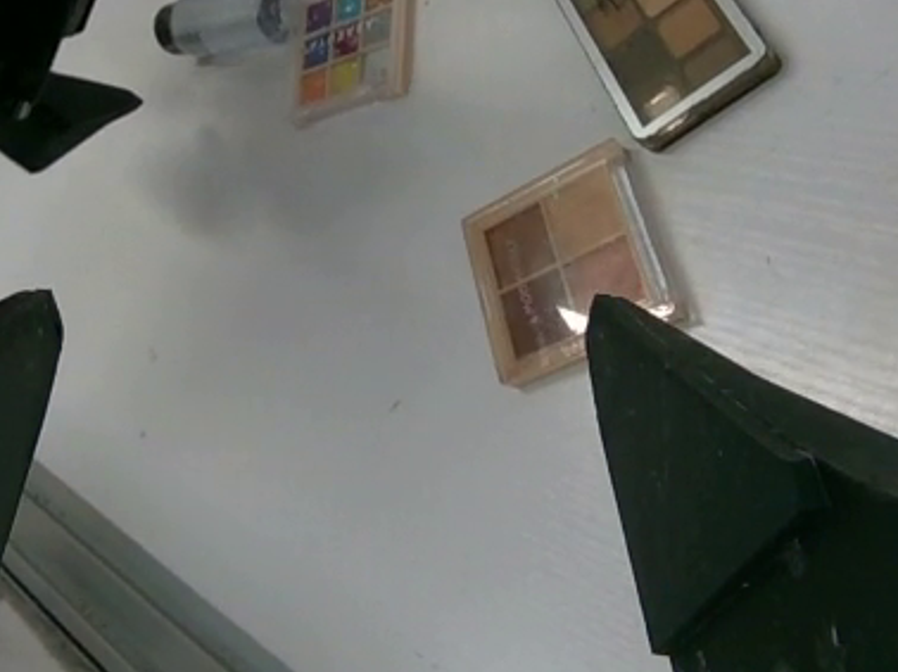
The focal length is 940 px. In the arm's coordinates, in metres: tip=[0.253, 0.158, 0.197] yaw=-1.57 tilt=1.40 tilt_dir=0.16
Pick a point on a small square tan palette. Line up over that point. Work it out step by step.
Small square tan palette: at (557, 245)
Where the gripper would land: (756, 472)
Gap right in the image: about -0.051 m
Gap up in the image: about 0.083 m
Image right, in the arm's axes = (cos(yaw), sin(yaw)) = (cos(-1.57), sin(-1.57)) = (0.001, -1.000)
Image up, in the arm's axes = (-sin(yaw), cos(yaw)) = (1.000, 0.001)
Move = gap right * image right + gap up * image up = -0.051 * (0.001, -1.000) + 0.083 * (1.000, 0.001) = (0.083, 0.051) m
Target = tip + move = (0.253, 0.158) + (0.083, 0.051) = (0.336, 0.209) m
Length of the move = sqrt(0.083^2 + 0.051^2) = 0.097 m
Lined up before the move (within 0.02 m)? 0.097 >= 0.02, so no
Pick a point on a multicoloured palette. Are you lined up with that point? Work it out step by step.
Multicoloured palette: at (357, 32)
Where the gripper would land: (756, 472)
Gap right in the image: about -0.141 m
Gap up in the image: about 0.217 m
Image right, in the arm's axes = (cos(yaw), sin(yaw)) = (cos(-1.57), sin(-1.57)) = (0.001, -1.000)
Image up, in the arm's axes = (-sin(yaw), cos(yaw)) = (1.000, 0.001)
Move = gap right * image right + gap up * image up = -0.141 * (0.001, -1.000) + 0.217 * (1.000, 0.001) = (0.217, 0.141) m
Target = tip + move = (0.253, 0.158) + (0.217, 0.141) = (0.470, 0.299) m
Length of the move = sqrt(0.217^2 + 0.141^2) = 0.259 m
Lined up (within 0.02 m)? 0.259 >= 0.02, so no
